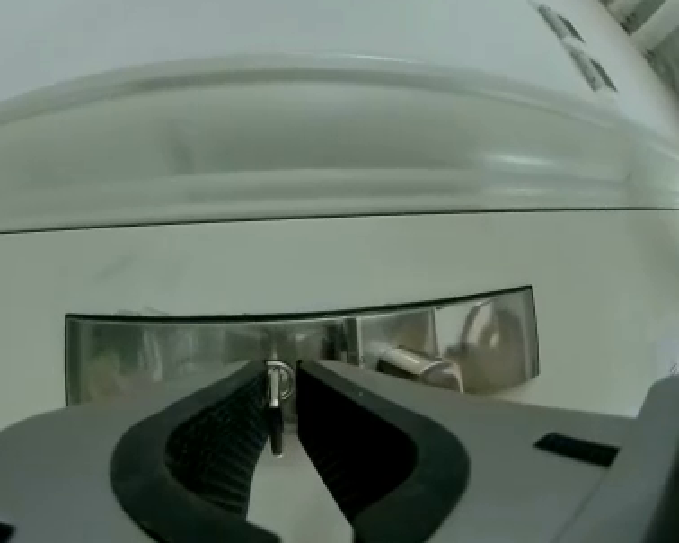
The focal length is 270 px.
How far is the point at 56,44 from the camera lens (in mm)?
101

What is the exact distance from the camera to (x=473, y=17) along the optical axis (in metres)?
0.195

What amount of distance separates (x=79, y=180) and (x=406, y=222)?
226 millimetres

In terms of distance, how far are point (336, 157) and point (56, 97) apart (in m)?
0.216

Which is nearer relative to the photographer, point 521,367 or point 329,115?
point 329,115

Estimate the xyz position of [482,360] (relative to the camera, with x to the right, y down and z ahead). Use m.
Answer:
(0.097, 0.061, 0.179)

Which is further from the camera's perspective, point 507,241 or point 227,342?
point 507,241

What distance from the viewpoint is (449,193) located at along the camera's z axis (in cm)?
19.2

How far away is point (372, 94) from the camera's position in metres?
0.163

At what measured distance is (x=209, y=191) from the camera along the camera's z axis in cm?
14.9

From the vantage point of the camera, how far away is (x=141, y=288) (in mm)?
136

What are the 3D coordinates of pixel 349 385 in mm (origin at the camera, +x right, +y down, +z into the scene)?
(4, 36, 86)

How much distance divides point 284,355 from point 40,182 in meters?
0.210

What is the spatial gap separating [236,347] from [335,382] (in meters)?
0.079

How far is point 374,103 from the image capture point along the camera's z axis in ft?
0.541

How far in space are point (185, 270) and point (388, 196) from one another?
138 mm

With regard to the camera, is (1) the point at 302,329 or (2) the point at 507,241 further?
(2) the point at 507,241

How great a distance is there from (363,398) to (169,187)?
6.16 inches

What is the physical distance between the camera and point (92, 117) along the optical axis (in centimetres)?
11.7

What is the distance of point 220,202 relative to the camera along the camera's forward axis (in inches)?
5.99

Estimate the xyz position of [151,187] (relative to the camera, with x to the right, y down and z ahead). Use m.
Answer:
(-0.117, -0.051, 0.139)
